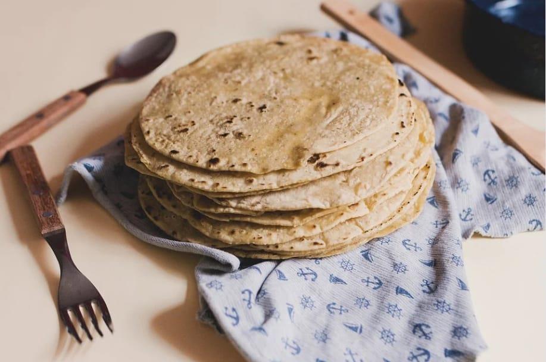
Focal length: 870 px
[request] Let's figure out how wide the fork tine at pixel (69, 324) is. Tell me briefly.
[reply] Probably around 0.4 cm.
[request] Is it the wooden fork or the spoon bowl at pixel (144, 55) that's closer to the camera? Answer in a sentence.
[reply] The wooden fork is nearer the lens.
[request] The length of the stack of tortillas is what? Tell me briefly.
[reply] Roughly 17.1 cm at its longest.
[request] How far from the camera would you say the stack of tortillas is? Tell me briefly.
[reply] Close to 47.2 cm.
